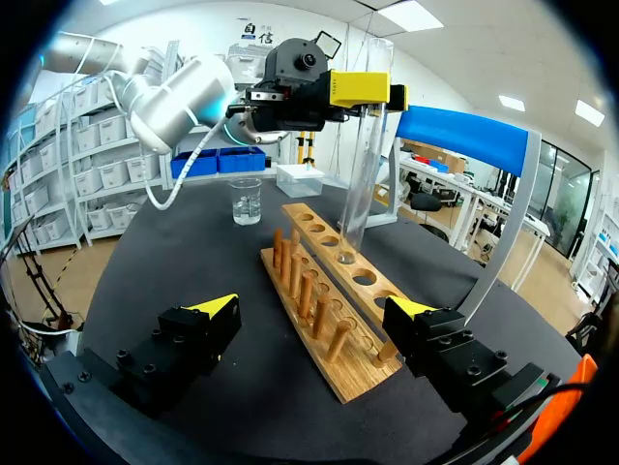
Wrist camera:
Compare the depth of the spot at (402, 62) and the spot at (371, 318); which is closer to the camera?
The spot at (371, 318)

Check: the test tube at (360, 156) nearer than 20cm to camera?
Yes

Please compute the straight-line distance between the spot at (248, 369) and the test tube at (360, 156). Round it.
22cm

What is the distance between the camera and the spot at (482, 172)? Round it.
403cm

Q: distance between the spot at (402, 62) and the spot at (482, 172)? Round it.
378cm

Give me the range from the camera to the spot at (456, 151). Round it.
22cm

